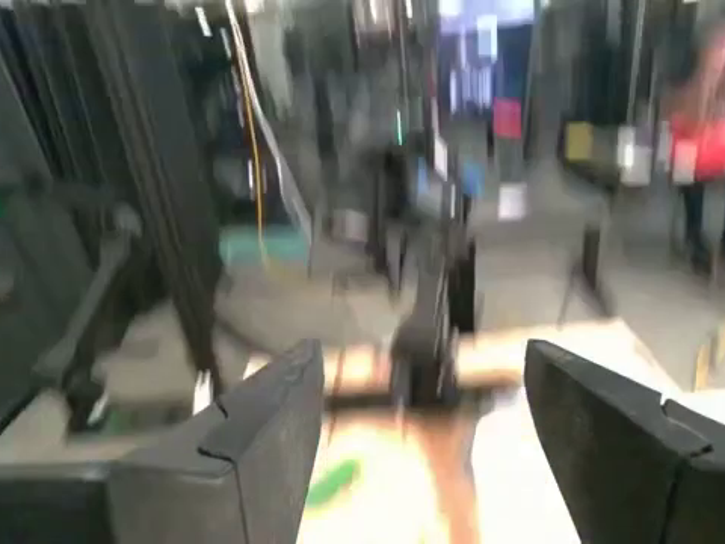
So which is further, the point at (431, 502) or the point at (411, 168)? Use a full sentence. -> Comparing the point at (411, 168) and the point at (431, 502), the more distant object is the point at (431, 502).
Could you estimate how far the point at (33, 231) is from the camera in centimetres? Use a full sentence. -> In this image, the depth of the point at (33, 231) is roughly 249.7 cm.
How far apart, point to point, are the point at (411, 168) and the point at (431, 502) in centimetres? Use a full sentence. -> The real-world distance between the point at (411, 168) and the point at (431, 502) is approximately 45.3 cm.
Camera distance of the point at (209, 302) in centimetres? Use a full sentence. -> The distance from the camera to the point at (209, 302) is 76.9 cm.
Quick one: depth of the point at (663, 209) in centimetres? Use a full sentence. -> In this image, the depth of the point at (663, 209) is roughly 307.2 cm.
